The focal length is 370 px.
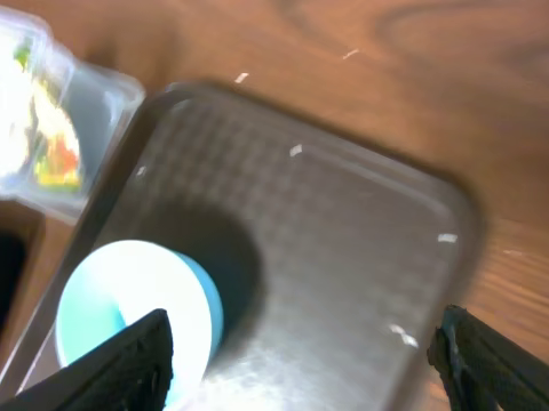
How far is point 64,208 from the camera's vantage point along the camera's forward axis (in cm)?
35.3

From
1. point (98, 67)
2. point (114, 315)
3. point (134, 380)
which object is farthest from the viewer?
point (98, 67)

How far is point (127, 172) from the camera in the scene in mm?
336

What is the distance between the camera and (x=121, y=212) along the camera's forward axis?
334 millimetres

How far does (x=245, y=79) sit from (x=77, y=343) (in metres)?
0.240

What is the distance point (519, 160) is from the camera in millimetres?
244

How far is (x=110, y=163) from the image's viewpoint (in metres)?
0.334

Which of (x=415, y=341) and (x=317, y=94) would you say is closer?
(x=415, y=341)

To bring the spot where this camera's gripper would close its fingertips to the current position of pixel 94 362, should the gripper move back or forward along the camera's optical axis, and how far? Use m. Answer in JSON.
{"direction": "back", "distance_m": 0.024}

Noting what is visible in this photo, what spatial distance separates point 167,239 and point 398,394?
0.211 meters

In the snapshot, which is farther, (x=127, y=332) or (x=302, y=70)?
(x=302, y=70)

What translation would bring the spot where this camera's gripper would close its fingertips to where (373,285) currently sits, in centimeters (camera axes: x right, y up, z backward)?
(6.4, -2.3, -16.5)

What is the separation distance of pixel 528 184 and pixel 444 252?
0.074 m

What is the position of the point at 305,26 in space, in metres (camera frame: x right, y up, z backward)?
(0.027, 0.151, -0.310)

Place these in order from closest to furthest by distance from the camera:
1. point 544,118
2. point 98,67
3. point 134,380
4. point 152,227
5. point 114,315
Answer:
1. point 134,380
2. point 544,118
3. point 114,315
4. point 152,227
5. point 98,67

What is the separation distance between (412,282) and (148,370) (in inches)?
8.16

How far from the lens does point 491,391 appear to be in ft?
0.238

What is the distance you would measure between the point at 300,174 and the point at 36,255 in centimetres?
26.1

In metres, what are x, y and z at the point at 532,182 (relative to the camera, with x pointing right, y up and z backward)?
(0.175, 0.016, -0.239)

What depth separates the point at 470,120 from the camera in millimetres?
258

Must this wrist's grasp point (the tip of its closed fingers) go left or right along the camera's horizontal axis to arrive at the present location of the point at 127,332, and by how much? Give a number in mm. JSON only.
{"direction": "left", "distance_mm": 38}

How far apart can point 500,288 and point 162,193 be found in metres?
0.268

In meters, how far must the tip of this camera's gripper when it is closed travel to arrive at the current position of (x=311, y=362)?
0.188

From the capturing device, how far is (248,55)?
32.3 cm

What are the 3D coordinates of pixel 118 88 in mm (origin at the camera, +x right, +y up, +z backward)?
(-146, 110, -356)

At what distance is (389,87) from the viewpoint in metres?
0.280

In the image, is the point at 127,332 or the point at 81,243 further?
the point at 81,243
